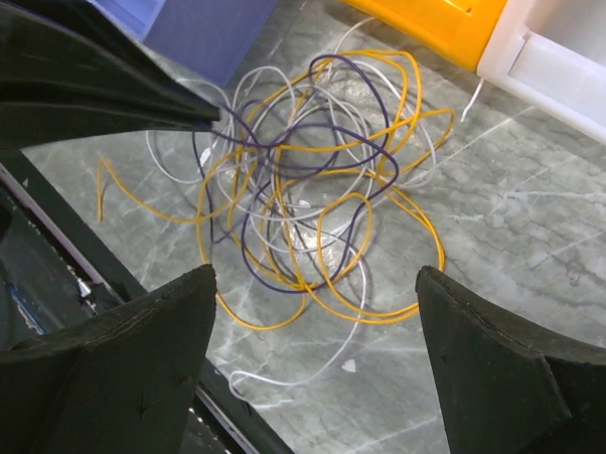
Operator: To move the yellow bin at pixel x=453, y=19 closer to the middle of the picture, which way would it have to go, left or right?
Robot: left
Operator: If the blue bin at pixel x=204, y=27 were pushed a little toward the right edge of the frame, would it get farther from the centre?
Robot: no
